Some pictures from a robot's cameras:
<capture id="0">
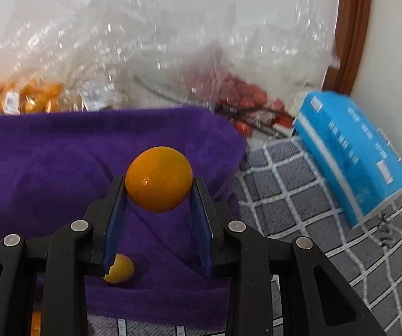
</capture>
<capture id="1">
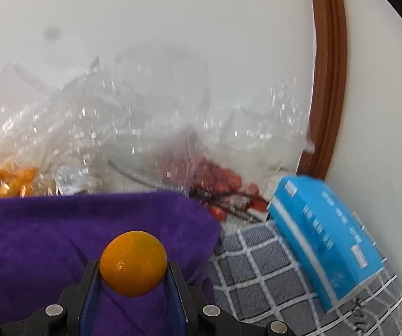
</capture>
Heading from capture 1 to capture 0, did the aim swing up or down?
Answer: down
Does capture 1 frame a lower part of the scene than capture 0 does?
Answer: no
